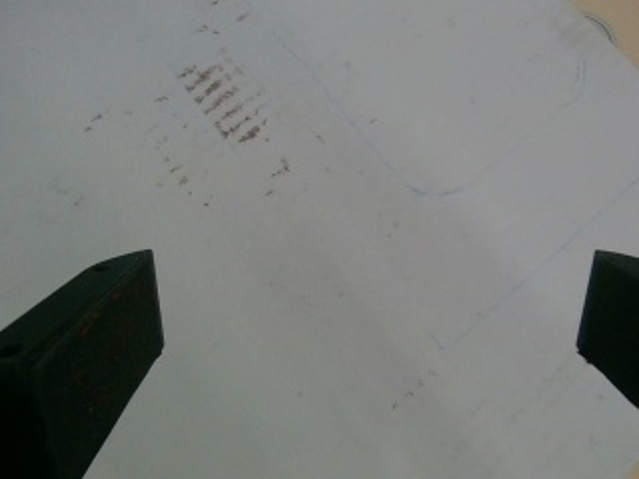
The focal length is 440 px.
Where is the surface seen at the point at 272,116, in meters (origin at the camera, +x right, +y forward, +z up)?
(-0.032, 0.301, 0.085)

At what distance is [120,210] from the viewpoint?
0.282 meters

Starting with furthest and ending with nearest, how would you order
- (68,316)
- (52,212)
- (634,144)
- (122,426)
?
1. (634,144)
2. (52,212)
3. (122,426)
4. (68,316)

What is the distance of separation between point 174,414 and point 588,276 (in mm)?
276

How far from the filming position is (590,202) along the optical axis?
29.6 cm

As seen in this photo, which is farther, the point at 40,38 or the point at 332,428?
the point at 40,38

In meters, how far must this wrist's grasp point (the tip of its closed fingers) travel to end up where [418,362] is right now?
0.176

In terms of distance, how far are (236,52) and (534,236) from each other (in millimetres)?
244

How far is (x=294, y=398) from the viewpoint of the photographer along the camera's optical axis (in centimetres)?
25.9

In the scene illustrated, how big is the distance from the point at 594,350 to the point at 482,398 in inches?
7.50

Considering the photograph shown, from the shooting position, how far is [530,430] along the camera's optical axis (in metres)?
0.259

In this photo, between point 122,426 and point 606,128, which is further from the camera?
point 606,128

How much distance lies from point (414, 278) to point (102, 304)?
229mm

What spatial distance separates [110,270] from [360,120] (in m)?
0.248

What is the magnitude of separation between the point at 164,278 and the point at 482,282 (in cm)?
20.3

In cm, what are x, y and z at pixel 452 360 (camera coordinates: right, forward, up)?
(8.2, 26.7, -7.5)

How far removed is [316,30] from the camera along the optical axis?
319 mm

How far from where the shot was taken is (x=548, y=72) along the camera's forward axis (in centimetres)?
31.9

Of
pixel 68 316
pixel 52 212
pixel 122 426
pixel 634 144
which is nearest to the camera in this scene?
pixel 68 316

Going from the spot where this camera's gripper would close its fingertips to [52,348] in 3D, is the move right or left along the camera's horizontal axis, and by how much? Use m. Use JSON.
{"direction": "left", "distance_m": 0.047}

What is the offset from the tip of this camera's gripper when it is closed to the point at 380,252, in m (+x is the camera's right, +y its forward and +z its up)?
(0.029, 0.170, -0.002)

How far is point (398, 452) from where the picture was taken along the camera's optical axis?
254mm

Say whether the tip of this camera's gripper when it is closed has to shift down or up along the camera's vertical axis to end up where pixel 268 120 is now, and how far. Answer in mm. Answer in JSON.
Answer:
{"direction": "up", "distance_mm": 89}

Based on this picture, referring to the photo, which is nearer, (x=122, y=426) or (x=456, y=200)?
(x=122, y=426)

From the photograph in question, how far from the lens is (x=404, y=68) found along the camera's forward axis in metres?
0.314

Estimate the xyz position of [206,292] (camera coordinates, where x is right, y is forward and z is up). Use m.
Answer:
(-0.070, 0.272, -0.033)

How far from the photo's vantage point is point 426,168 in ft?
0.973
